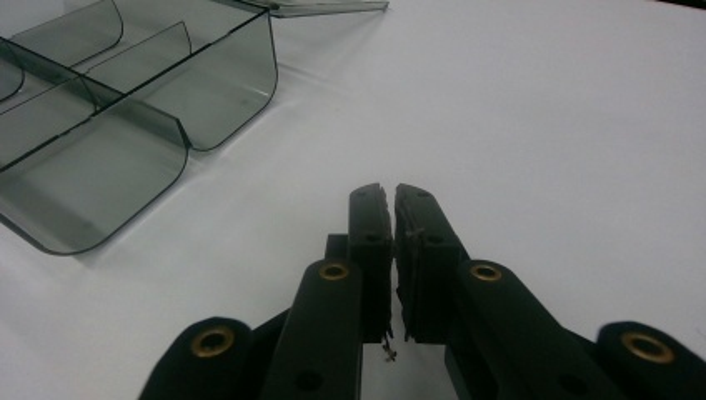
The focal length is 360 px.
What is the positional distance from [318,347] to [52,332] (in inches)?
4.41

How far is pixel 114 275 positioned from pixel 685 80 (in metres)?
0.303

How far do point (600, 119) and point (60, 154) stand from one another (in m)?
0.261

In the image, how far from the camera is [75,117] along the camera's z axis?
17.8 cm

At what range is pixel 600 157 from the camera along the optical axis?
6.60 inches

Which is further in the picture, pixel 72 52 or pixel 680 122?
pixel 72 52

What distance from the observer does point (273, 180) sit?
0.514 ft

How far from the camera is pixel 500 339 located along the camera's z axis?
0.054 meters

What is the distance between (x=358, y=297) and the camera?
65mm

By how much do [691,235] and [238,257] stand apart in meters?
0.175

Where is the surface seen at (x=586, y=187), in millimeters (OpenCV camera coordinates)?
(102, -5, 156)

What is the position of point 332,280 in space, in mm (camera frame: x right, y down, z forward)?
(-4, 16, 70)

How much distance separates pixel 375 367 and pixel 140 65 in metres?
0.178

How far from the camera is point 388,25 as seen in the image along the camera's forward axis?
246mm

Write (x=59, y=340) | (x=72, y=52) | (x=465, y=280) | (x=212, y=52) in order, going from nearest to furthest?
(x=465, y=280) → (x=59, y=340) → (x=212, y=52) → (x=72, y=52)

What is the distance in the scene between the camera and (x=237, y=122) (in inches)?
7.01

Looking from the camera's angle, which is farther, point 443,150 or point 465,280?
point 443,150

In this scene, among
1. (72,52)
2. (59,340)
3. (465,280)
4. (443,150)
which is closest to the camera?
(465,280)

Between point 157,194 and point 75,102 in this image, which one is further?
point 75,102

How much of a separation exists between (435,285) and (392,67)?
0.167m

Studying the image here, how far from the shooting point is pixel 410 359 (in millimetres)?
112

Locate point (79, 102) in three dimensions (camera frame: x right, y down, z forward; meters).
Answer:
(-0.138, -0.049, 0.181)

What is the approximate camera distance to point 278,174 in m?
0.160
